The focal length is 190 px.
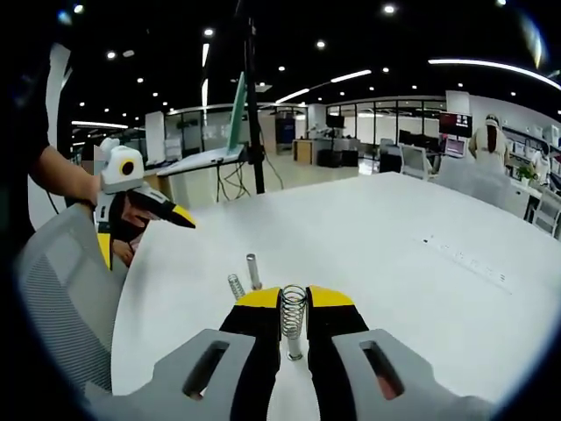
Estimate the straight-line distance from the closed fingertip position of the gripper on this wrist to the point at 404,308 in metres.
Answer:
0.18

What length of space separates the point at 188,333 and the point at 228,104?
6.12m

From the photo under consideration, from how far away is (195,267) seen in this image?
290mm

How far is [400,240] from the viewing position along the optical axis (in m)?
0.34

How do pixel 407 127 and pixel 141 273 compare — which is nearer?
pixel 141 273

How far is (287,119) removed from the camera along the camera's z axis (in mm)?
5332

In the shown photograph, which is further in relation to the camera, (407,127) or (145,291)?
(407,127)

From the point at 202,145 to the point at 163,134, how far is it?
135.8 centimetres

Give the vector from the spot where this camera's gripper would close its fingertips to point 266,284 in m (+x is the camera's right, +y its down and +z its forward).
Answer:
(-0.035, 0.053, 0.132)

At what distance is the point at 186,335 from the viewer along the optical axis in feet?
0.53

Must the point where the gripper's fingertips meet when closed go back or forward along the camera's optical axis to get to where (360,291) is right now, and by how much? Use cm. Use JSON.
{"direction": "forward", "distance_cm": 10.5}

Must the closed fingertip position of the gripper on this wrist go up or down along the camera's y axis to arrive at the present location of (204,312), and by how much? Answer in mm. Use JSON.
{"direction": "down", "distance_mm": 79}

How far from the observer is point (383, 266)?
273 mm

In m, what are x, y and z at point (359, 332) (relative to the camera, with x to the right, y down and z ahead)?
(0.028, 0.049, 0.056)

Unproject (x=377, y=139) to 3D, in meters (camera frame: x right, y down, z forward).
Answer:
(2.916, -2.179, 5.287)

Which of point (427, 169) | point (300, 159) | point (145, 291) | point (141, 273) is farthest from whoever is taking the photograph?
point (300, 159)

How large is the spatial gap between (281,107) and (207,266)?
5.92 m

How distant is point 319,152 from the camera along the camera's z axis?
4984 millimetres

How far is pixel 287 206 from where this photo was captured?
21.30 inches

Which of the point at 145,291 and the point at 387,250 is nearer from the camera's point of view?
the point at 145,291

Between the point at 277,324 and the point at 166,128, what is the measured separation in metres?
6.44

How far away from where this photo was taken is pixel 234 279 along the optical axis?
252 mm

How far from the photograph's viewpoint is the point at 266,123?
5.24 metres

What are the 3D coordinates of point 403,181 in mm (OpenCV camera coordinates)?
(577, -128, 793)

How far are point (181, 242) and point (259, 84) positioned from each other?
5504mm

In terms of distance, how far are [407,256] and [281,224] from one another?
0.932ft

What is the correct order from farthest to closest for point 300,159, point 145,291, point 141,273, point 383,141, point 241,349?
point 300,159
point 383,141
point 141,273
point 145,291
point 241,349
